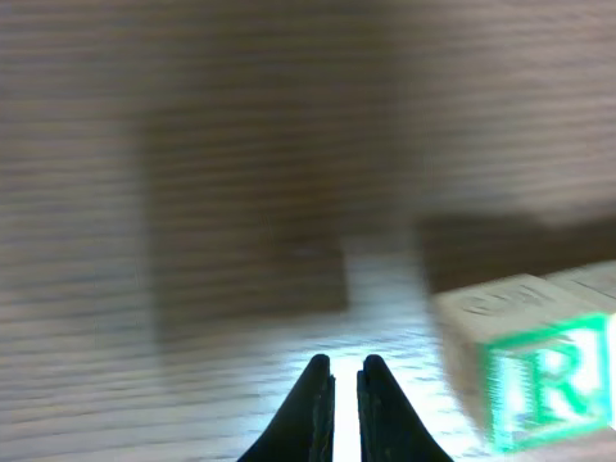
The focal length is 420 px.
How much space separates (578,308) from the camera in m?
0.088

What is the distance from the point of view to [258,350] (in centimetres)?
11.5

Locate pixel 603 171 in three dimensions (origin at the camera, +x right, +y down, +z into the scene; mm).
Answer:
(83, -17, 109)

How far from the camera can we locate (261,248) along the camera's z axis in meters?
0.111

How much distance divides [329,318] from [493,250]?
0.161 feet

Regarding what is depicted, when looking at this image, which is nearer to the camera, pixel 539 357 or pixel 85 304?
pixel 539 357

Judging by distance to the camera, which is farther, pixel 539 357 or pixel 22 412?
pixel 22 412

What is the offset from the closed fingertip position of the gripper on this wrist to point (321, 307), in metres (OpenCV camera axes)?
(-0.003, -0.013, 0.018)

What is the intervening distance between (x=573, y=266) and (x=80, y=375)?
0.455 ft

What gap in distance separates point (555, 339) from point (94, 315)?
0.364 feet

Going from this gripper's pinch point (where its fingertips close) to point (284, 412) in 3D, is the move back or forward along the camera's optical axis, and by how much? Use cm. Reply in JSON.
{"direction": "back", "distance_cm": 2.4}

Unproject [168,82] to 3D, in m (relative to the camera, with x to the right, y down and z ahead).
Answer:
(-0.033, -0.036, 0.104)

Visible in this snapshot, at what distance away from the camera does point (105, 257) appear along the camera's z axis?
110 mm

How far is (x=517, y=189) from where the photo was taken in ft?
0.359

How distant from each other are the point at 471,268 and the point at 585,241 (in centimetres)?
3.5

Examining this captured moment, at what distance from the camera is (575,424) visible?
0.283 feet

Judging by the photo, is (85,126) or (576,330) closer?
(576,330)

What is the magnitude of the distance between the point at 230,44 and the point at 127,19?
24mm

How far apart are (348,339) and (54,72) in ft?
0.324

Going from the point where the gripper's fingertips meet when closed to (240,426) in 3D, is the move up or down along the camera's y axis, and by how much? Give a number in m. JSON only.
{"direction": "down", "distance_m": 0.021}

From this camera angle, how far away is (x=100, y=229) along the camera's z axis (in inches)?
4.29

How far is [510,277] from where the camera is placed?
11.3 centimetres

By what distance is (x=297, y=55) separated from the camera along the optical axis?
0.340ft

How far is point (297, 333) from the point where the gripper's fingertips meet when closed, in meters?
0.022

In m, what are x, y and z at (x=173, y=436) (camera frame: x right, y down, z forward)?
(-0.037, 0.057, 0.118)
